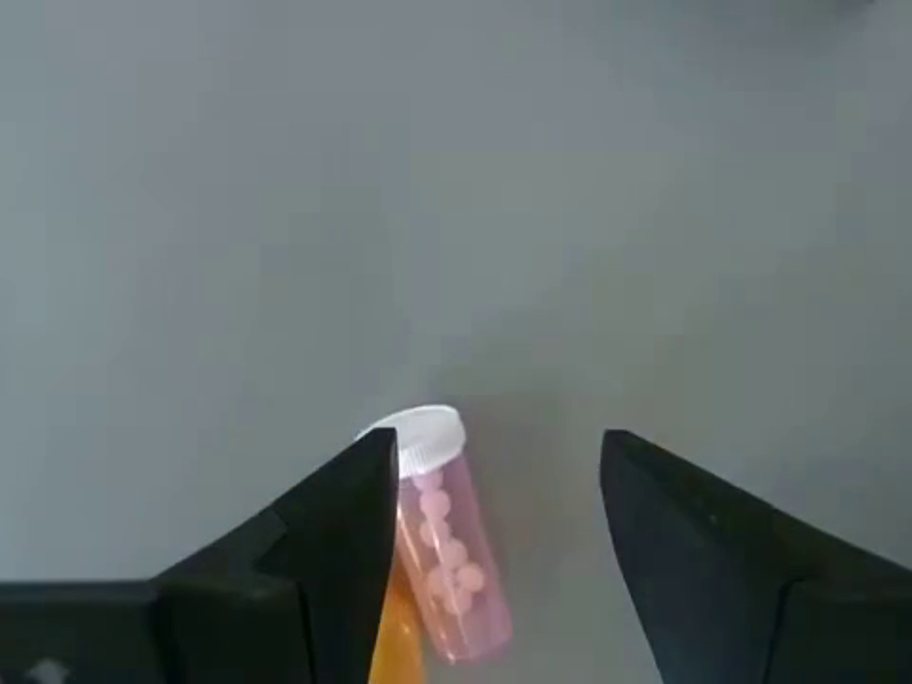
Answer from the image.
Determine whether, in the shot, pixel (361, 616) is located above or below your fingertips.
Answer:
below
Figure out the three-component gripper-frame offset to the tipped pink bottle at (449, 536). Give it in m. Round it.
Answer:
left: 0.01, down: 0.04, forward: 0.04
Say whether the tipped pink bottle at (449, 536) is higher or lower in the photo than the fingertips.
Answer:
lower
